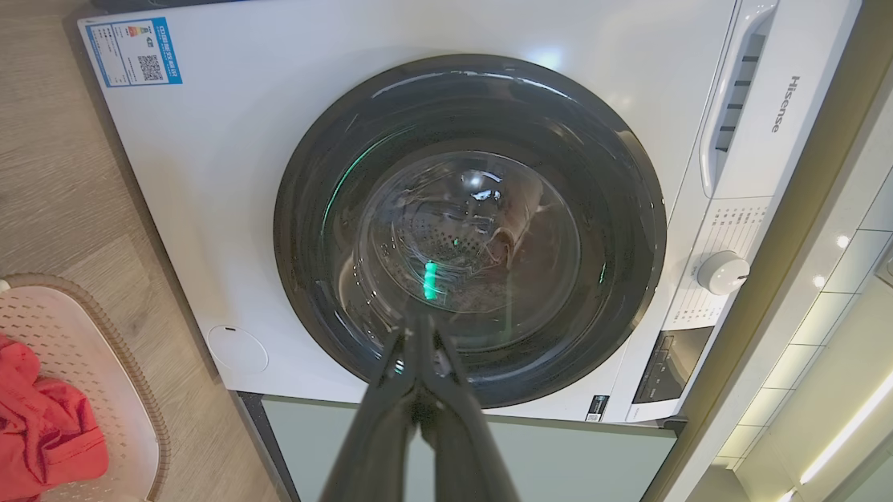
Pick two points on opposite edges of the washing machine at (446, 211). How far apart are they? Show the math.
Actual size ≈ 80.6 cm
Opposite edges: (149, 211), (773, 211)
Size in pixels = 773 - 149 = 624 px
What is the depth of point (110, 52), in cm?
44.5
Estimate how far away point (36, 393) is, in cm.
37.0
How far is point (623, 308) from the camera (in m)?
0.51
